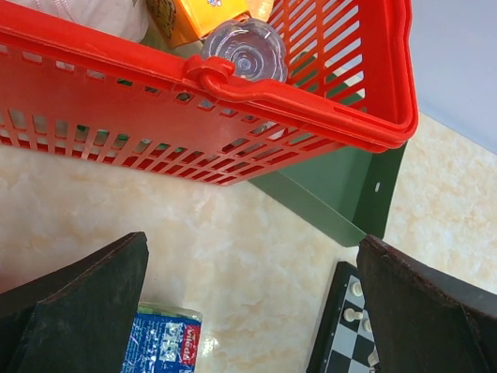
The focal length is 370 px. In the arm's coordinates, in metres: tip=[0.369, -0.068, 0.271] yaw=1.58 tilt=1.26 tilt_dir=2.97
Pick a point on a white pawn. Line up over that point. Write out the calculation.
White pawn: pixel (350, 316)
Going straight down, the gripper lands at: (129, 293)
Gap right in the image ≈ 0.263 m
Gap up in the image ≈ -0.017 m
Image right, in the arm's axes = (cos(yaw), sin(yaw)) = (cos(1.58), sin(1.58)) = (-0.009, 1.000)
Image up, in the arm's axes = (-sin(yaw), cos(yaw)) = (-1.000, -0.009)
Move = gap right × image right + gap up × image up = 0.263 × (-0.009, 1.000) + (-0.017) × (-1.000, -0.009) = (0.015, 0.263) m
New position = tip + move = (0.369, -0.068) + (0.015, 0.263) = (0.384, 0.195) m
Distance to move = √(0.015² + 0.263²) = 0.263 m
Already lined up (within 0.02 m)? 0.263 ≥ 0.02, so no
